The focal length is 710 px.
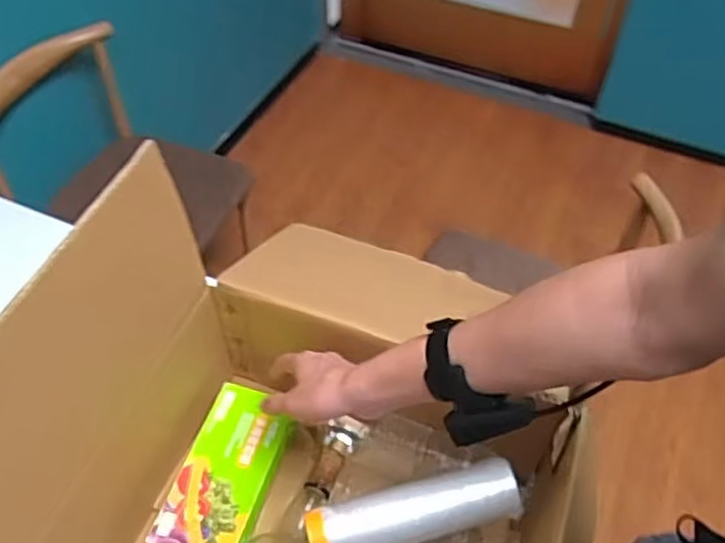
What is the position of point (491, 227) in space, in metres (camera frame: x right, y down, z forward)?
(0.458, -0.157, 2.549)

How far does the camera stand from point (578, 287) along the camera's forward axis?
47.0 cm

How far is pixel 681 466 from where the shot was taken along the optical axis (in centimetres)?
158.1

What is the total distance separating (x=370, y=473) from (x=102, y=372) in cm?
29.9

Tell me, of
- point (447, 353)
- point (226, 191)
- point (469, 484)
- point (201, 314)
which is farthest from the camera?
point (226, 191)

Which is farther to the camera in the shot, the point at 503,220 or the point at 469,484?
the point at 503,220

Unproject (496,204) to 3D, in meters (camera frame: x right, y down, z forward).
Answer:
(0.479, -0.238, 2.567)

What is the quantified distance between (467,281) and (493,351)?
345 millimetres

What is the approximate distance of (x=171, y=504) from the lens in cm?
71.8

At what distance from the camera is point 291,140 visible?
2.527 metres

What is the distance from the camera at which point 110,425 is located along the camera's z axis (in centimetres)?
69.9

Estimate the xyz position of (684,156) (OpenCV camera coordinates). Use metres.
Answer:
(1.170, -0.416, 2.631)

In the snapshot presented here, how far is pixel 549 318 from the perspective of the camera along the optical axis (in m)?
0.481

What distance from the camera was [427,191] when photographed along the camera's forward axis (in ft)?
8.455

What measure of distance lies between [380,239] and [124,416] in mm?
1790

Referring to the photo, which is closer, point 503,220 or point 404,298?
point 404,298

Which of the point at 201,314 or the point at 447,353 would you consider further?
the point at 201,314

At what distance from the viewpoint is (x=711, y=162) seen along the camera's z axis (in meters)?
2.562

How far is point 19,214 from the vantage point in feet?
3.615

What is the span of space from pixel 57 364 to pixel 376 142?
2177mm

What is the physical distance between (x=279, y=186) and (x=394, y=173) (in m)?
0.437

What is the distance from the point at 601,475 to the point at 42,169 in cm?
153.5

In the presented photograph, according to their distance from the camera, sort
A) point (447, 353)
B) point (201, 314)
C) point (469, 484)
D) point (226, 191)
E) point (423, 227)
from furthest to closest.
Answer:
point (423, 227), point (226, 191), point (201, 314), point (469, 484), point (447, 353)
